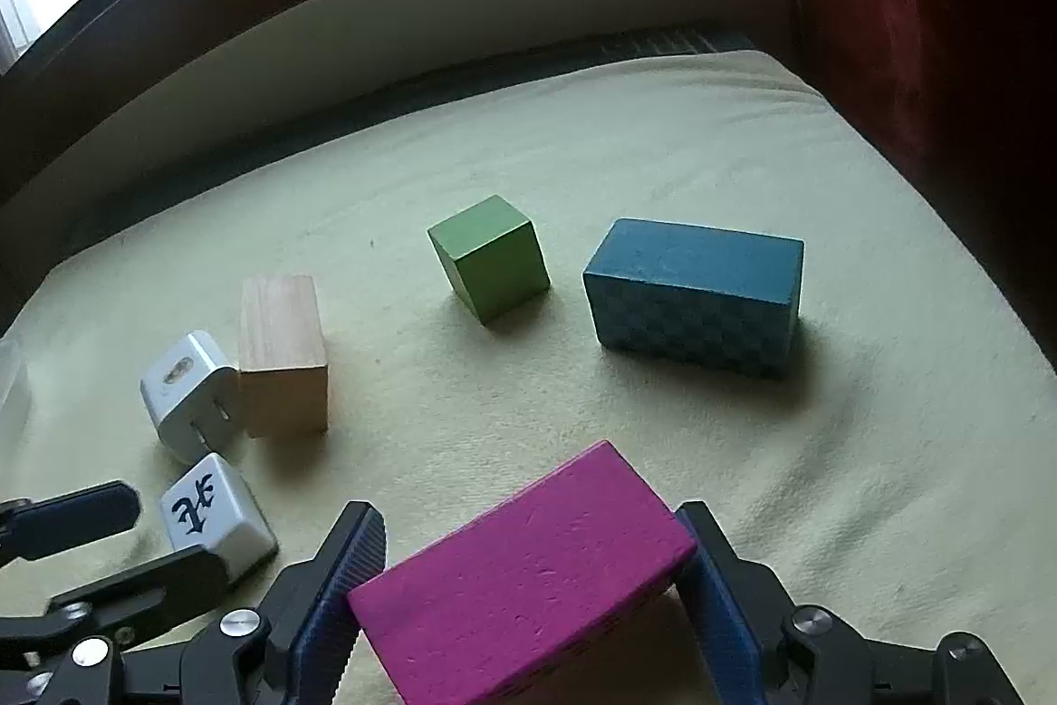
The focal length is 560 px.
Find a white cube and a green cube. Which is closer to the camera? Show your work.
White cube: at (212, 510), depth: about 13.4 cm
Green cube: at (489, 253), depth: about 15.9 cm
Depths: 13.4 < 15.9
Closer to the camera: white cube
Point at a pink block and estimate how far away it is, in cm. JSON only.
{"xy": [479, 613], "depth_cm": 7.8}
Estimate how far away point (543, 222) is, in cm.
20.5
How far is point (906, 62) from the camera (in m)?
0.225
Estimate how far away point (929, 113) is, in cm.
22.3
